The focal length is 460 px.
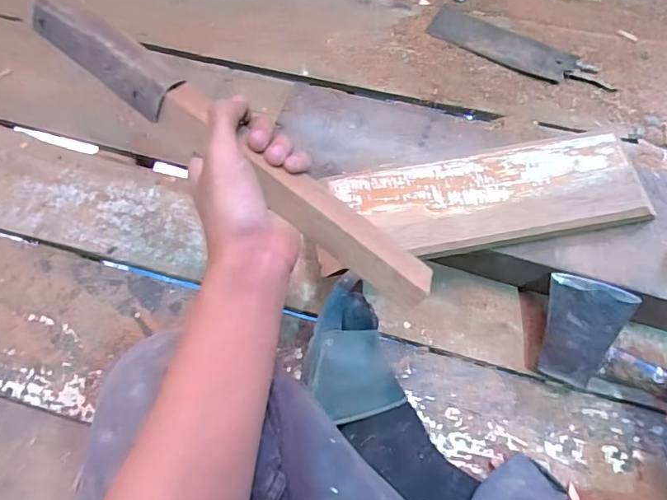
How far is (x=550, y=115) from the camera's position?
0.65 m

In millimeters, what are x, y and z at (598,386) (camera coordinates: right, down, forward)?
(287, 148, 514)

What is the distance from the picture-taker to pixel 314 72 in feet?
2.25

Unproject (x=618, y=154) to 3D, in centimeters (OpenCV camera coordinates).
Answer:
(29.8, -10.0, 48.8)

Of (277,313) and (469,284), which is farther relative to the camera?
(469,284)

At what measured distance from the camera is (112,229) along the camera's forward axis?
0.58 m

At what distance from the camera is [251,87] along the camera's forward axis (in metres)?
0.69

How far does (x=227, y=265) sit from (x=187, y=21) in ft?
2.04

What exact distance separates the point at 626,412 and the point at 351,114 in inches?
17.67

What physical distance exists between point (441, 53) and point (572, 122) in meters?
0.21

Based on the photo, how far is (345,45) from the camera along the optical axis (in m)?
0.70

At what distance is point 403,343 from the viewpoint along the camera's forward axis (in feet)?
1.77

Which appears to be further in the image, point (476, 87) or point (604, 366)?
point (476, 87)

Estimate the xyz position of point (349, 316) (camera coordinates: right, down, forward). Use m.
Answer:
(0.015, 0.061, 0.427)

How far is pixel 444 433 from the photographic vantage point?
1.640ft

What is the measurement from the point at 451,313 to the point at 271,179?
32.4cm

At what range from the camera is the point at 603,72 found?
0.68 metres

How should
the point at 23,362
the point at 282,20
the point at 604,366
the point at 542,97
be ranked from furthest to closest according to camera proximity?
the point at 282,20 → the point at 542,97 → the point at 23,362 → the point at 604,366

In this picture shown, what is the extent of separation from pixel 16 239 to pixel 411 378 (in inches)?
20.34

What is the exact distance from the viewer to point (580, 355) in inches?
18.88

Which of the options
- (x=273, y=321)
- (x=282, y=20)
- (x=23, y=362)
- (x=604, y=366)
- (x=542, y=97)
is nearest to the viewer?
(x=273, y=321)

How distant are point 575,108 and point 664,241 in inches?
9.86

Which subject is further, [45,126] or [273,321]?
[45,126]
